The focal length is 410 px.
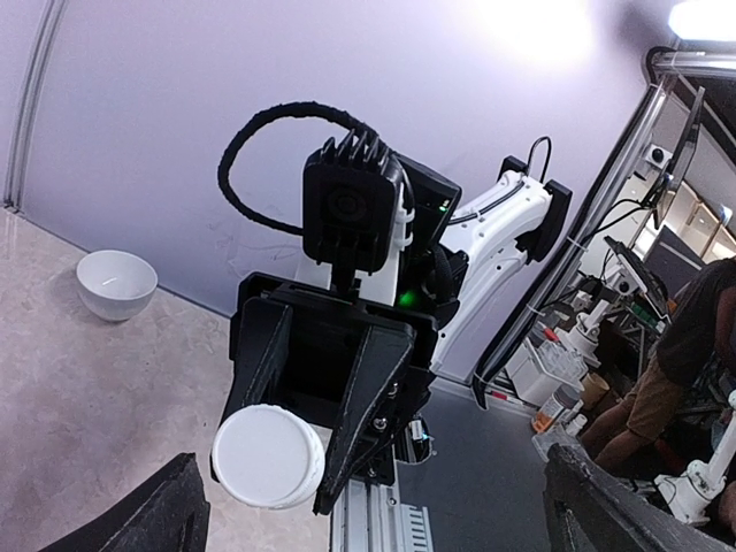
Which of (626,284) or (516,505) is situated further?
(626,284)

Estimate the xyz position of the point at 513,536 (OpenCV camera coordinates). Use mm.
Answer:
(204, 369, 471)

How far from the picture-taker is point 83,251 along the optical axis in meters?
0.573

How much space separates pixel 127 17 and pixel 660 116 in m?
0.934

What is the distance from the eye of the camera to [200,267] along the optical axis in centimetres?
68.3

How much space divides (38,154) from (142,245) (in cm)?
29.5

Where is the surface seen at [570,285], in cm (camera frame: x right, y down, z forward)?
(37.5, 1.7, 69.4)

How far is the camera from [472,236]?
1.165 ft

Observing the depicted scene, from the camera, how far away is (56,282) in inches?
18.91

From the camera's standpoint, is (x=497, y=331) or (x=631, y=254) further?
(x=497, y=331)

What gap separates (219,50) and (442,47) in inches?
13.45

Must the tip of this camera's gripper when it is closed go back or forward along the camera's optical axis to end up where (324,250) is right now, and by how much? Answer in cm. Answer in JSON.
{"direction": "forward", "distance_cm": 7.2}

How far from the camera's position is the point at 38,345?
38.0cm

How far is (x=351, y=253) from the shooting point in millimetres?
164

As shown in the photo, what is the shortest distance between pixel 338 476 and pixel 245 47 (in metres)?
0.607

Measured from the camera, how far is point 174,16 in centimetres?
49.8

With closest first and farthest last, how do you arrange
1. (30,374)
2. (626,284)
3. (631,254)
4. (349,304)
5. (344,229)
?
(344,229)
(349,304)
(30,374)
(631,254)
(626,284)

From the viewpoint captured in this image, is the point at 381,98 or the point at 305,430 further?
the point at 381,98

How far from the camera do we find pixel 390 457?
0.521 metres

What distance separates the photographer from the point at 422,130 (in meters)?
0.598

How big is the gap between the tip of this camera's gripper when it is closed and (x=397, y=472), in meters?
0.467

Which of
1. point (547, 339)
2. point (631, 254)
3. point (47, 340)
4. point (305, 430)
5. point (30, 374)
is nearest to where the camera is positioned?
point (305, 430)

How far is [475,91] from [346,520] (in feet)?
2.028

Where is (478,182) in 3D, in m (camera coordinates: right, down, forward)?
(0.179, -0.154, 0.636)

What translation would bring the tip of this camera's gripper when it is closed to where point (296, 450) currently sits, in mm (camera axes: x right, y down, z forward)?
(-21, -4, 8)

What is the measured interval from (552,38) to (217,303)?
0.742 metres

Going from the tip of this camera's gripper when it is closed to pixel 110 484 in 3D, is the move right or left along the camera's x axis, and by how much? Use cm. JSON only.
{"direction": "left", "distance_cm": 25.4}
